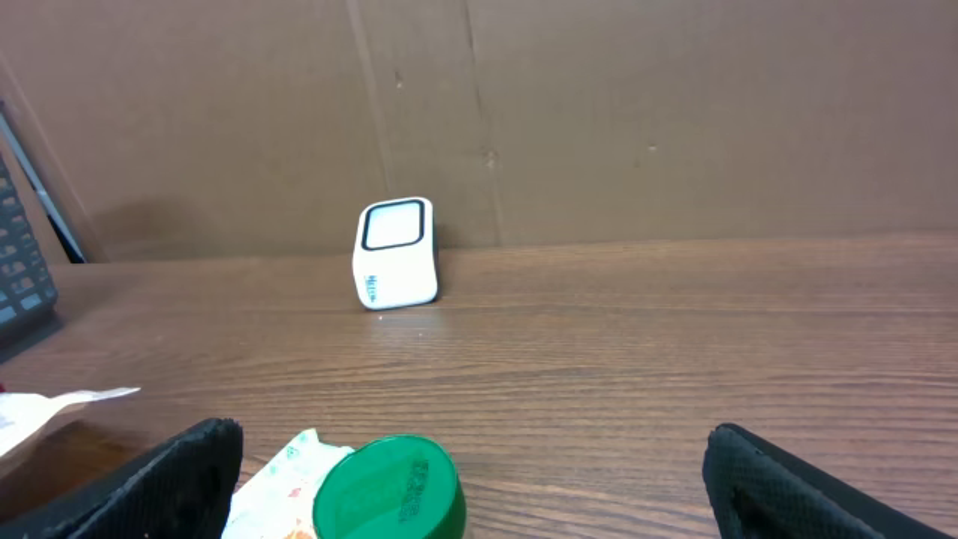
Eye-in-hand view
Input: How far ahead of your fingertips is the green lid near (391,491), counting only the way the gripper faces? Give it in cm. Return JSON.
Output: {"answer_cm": 8.1}
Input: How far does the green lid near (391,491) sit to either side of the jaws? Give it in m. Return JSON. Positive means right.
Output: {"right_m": -0.037}
